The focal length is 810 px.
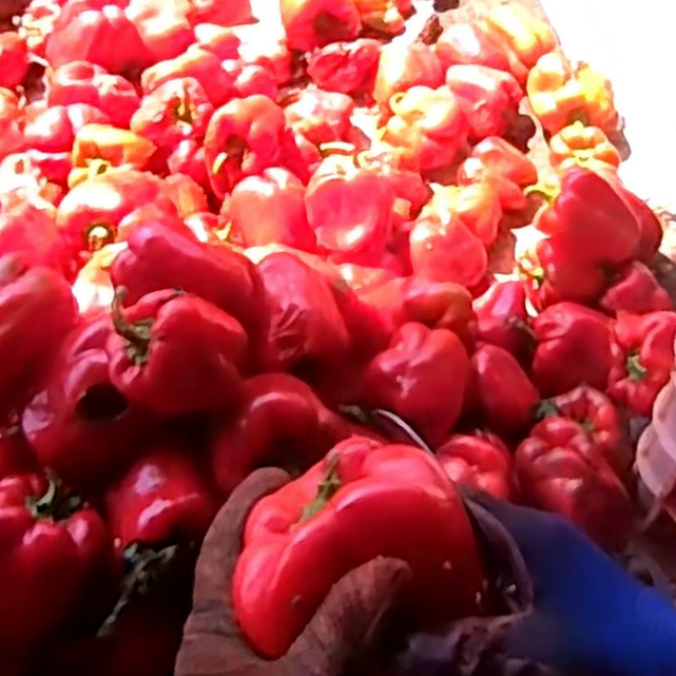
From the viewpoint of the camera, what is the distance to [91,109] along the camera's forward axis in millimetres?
905

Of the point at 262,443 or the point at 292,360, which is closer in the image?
the point at 262,443

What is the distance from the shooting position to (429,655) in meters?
0.309

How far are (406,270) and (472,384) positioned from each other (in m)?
0.155

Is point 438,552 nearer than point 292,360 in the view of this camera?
Yes

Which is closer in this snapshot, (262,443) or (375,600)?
(375,600)

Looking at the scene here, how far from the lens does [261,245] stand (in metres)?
0.834

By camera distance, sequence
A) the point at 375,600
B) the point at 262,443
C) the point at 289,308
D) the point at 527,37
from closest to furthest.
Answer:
the point at 375,600
the point at 262,443
the point at 289,308
the point at 527,37

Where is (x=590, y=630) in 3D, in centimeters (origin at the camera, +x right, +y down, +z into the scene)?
(9.5, 10.5, 32.2)

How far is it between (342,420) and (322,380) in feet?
0.121

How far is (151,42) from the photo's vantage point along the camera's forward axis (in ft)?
3.314

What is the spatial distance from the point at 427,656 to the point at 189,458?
1.210ft

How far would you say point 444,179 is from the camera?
1.030m

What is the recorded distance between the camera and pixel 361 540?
0.321 meters

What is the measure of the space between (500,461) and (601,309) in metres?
0.239

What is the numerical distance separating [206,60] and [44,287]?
1.420 ft

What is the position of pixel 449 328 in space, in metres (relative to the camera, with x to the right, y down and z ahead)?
(0.106, -0.013, 0.767)

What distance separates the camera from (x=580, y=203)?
2.612 ft

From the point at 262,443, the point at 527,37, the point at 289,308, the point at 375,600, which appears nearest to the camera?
the point at 375,600

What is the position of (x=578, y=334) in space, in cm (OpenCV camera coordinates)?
(23.8, -0.6, 79.7)

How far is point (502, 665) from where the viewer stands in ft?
1.029

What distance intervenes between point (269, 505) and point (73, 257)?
0.476m

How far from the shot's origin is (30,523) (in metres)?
0.598
